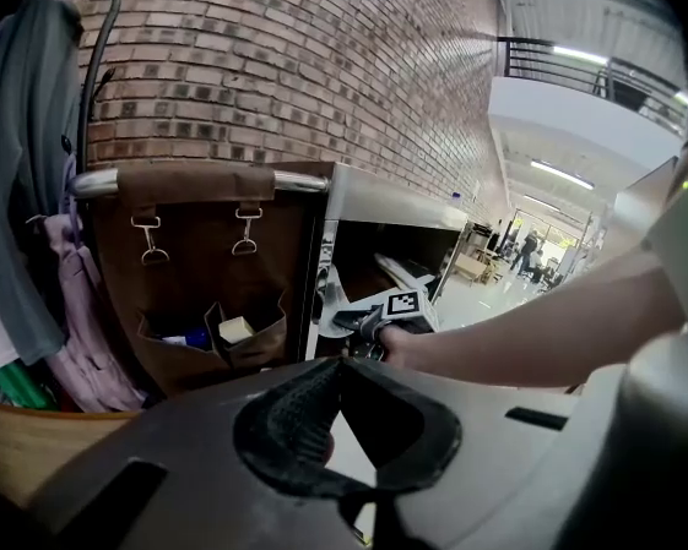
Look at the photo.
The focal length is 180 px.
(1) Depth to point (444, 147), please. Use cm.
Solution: It's 129 centimetres away.
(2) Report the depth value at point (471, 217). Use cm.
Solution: About 271 centimetres.
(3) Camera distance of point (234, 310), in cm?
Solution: Estimated at 25 centimetres.
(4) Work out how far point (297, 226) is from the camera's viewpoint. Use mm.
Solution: It's 260 millimetres away.
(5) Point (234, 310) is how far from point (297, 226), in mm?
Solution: Roughly 161 millimetres.
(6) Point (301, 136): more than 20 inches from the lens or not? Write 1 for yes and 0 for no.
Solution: 1
